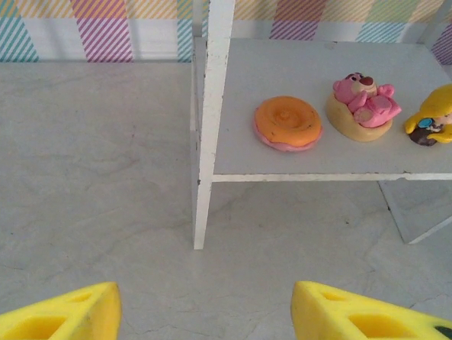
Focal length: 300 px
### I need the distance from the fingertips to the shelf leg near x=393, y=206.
43.2 cm

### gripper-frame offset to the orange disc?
right by 7.2 cm / up by 0.8 cm / forward by 19.1 cm

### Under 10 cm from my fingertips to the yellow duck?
no

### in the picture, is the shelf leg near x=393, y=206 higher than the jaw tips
yes

